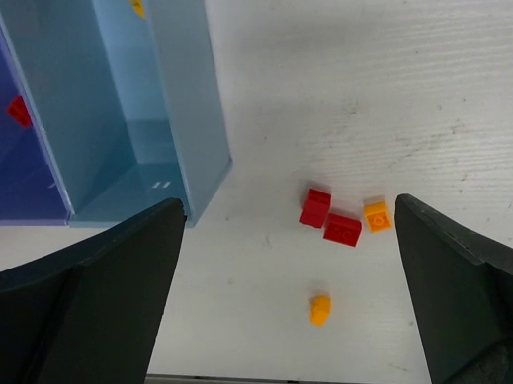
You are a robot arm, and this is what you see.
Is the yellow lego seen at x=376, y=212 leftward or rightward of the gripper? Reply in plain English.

From what I can see, right.

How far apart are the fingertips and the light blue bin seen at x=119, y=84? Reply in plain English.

The gap is 6.7 inches.

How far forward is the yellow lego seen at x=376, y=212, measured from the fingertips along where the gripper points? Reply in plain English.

Estimated 2.3 inches.

